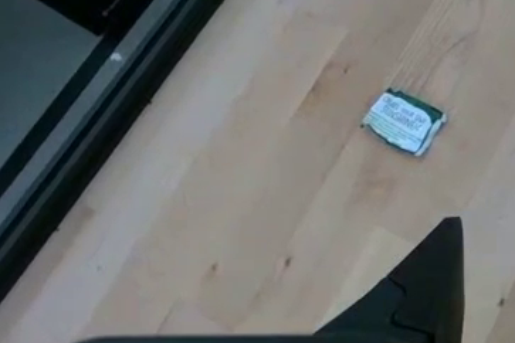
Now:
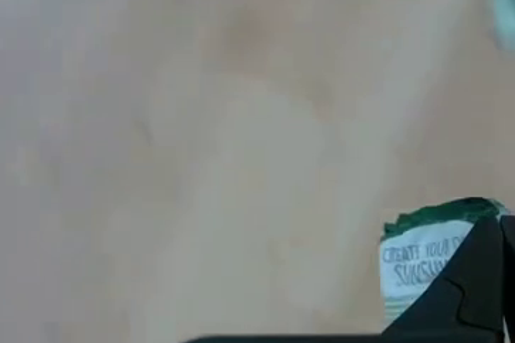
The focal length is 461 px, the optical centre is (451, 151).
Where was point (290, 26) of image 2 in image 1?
[423, 168]
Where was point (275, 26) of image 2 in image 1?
[411, 167]
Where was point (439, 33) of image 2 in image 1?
out of view
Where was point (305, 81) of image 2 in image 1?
[432, 219]
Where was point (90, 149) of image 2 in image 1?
[248, 260]
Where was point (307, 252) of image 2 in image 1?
out of view
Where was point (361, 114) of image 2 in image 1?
[478, 253]
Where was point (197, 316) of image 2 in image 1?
out of view
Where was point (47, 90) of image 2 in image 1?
[224, 206]
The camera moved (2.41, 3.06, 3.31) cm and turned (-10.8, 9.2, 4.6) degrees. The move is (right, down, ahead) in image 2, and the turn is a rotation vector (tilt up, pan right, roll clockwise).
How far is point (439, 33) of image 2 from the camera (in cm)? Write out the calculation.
Same point in image 1: out of view, so can't triangulate
Depth by eye: about 26.6 cm
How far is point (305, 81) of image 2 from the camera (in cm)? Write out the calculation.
Same point in image 1: (432, 219)
Lens distortion: small
Without the rotation = (432, 219) rotated by (10.8, -9.2, -4.6) degrees = (359, 136)
Disparity in y = 136 - 81 = 55 px
Pixels from centre = 136 - 151 = -15 px
Depth = (focal length * move down - pixels from centre * move ahead) / disparity = (461 * 3.06 - (-15) * 3.31) / 55 = (1410.66 - (-49.65)) / 55 = 1460.31 / 55 = 26.6 cm
